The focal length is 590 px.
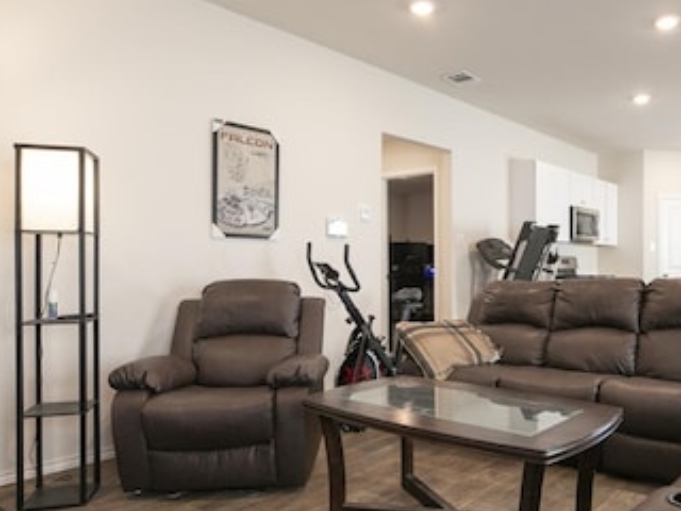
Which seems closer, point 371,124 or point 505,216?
point 371,124

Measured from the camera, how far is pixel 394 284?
6392 mm

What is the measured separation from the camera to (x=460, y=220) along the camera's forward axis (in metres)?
5.58

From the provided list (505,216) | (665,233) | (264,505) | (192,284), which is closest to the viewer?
(264,505)

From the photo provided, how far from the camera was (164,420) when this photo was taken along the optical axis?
9.20 ft

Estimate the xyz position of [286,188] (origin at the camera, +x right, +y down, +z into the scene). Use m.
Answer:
(-0.34, -0.46, 4.24)

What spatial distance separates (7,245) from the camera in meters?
3.24

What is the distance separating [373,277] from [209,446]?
7.52 feet

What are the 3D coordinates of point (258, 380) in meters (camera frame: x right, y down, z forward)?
(-0.40, 0.66, 3.22)

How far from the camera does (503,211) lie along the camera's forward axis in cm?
606

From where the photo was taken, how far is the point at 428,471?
9.85ft

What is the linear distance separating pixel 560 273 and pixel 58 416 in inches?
201

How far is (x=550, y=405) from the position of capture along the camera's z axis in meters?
2.27

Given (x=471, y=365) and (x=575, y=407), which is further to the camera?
(x=471, y=365)

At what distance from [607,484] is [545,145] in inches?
192

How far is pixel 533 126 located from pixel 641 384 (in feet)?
14.3

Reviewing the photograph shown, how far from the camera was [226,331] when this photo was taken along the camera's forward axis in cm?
347

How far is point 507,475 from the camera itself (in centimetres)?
286

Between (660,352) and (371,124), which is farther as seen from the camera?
(371,124)

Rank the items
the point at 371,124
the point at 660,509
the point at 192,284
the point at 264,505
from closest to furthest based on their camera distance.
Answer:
the point at 660,509 → the point at 264,505 → the point at 192,284 → the point at 371,124

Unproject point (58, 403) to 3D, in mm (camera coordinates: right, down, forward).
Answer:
(-1319, 720, 3140)

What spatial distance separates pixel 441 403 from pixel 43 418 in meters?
2.03

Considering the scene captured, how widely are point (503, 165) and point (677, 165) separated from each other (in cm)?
343
